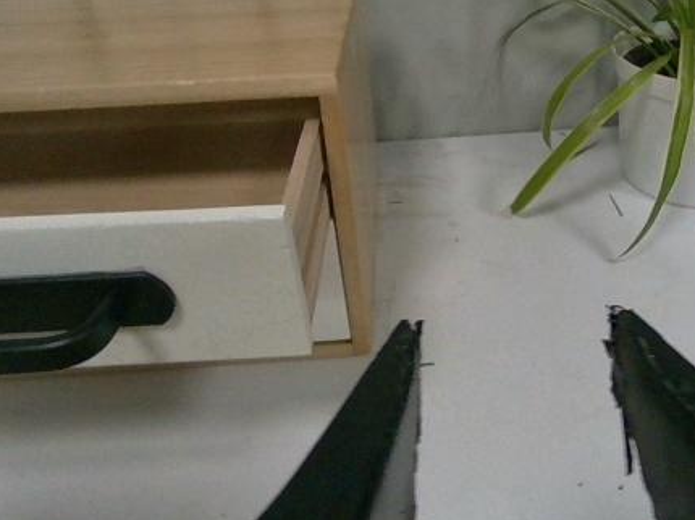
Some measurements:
Which way is the drawer @ (227, 276), left or right of the gripper jaws?

left

Determine the axial distance between the fingertips and the handle @ (49, 314).

12.3 cm

Find the left/right offset of the handle @ (49, 314) relative to the tips of the gripper.

left: 16.6 cm

